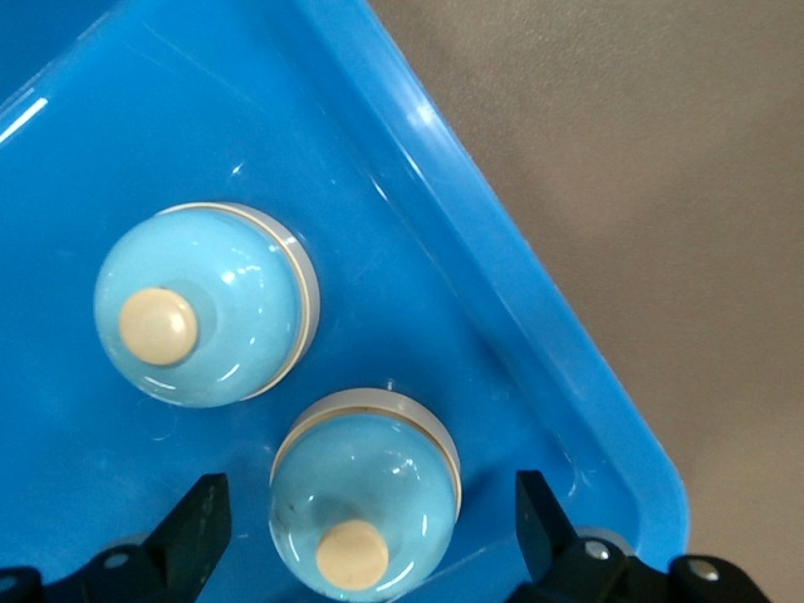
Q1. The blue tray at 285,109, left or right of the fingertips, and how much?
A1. Close to 2.6 cm left.

